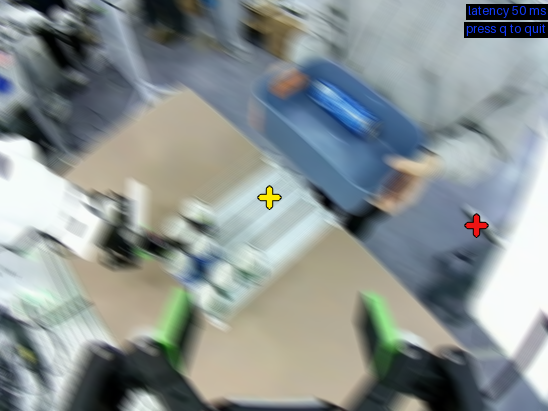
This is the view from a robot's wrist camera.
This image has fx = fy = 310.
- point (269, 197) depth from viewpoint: 76.2 cm
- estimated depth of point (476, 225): 175.1 cm
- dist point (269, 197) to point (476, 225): 169.8 cm
